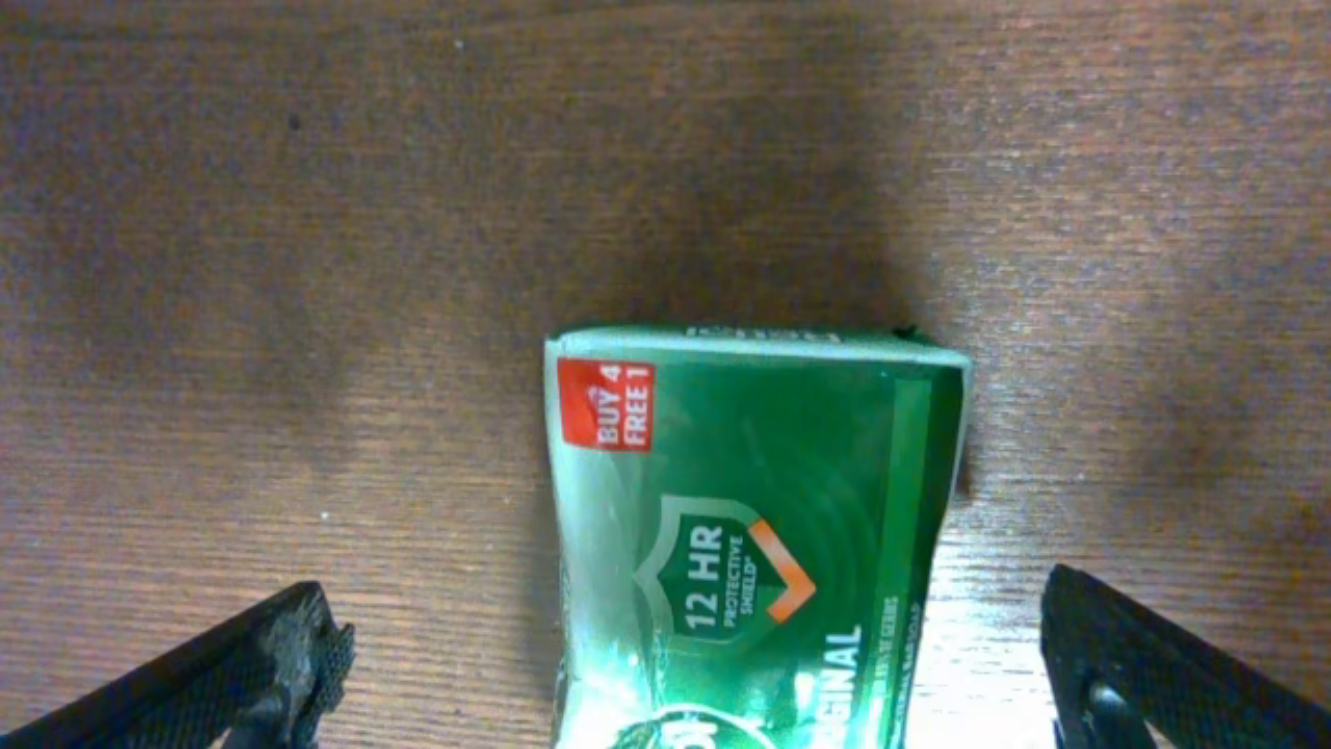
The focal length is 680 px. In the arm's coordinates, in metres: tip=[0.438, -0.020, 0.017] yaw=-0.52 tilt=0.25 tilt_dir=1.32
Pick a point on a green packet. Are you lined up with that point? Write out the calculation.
Green packet: at (755, 444)
Spot straight below the gripper: (658, 620)
Offset right in the image ≈ 0.013 m
Offset up in the image ≈ 0.027 m
Image right, in the arm's axes = (cos(yaw), sin(yaw)) = (cos(-0.52), sin(-0.52)) = (0.868, -0.497)
Image up, in the arm's axes = (-sin(yaw), cos(yaw)) = (0.497, 0.868)
Move = offset right × image right + offset up × image up = 0.013 × (0.868, -0.497) + 0.027 × (0.497, 0.868) = (0.025, 0.017) m
Goal = tip + move = (0.438, -0.020) + (0.025, 0.017) = (0.463, -0.003) m
Length of the move = √(0.025² + 0.017²) = 0.030 m
Lined up (within 0.02 m)? 0.030 ≥ 0.02, so no
